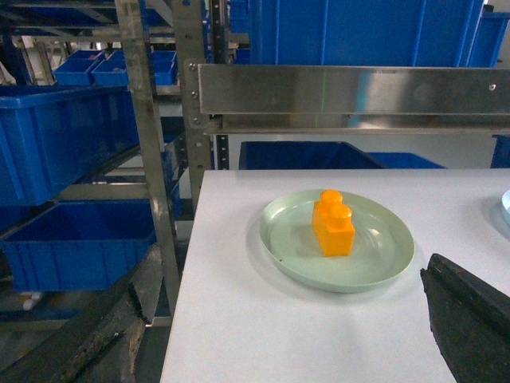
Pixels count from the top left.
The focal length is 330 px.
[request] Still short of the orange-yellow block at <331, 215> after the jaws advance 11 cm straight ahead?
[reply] Yep
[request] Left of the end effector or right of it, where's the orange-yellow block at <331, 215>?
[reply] right
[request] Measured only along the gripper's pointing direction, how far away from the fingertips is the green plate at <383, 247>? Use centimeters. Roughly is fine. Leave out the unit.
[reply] 22
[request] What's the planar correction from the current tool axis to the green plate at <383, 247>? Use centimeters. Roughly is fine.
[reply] 14 to the right, 17 down
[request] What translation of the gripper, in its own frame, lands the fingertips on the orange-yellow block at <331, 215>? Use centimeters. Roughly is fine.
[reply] 7 to the right, 12 down, 22 forward
